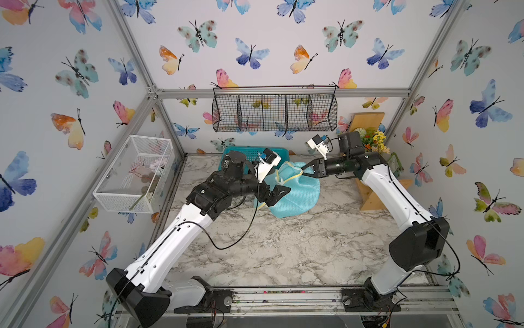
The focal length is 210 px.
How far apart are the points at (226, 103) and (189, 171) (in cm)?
44.4
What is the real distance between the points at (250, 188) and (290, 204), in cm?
18.7
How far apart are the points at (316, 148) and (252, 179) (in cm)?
26.4
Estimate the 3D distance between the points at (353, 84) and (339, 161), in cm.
48.7
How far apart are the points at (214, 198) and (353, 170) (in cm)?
39.6
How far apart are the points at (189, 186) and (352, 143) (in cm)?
83.4
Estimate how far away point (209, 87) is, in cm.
95.2
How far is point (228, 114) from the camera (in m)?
1.021
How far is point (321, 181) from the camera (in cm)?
111.3
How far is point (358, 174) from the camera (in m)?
0.596
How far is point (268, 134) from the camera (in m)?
1.160
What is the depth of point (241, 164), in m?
0.503
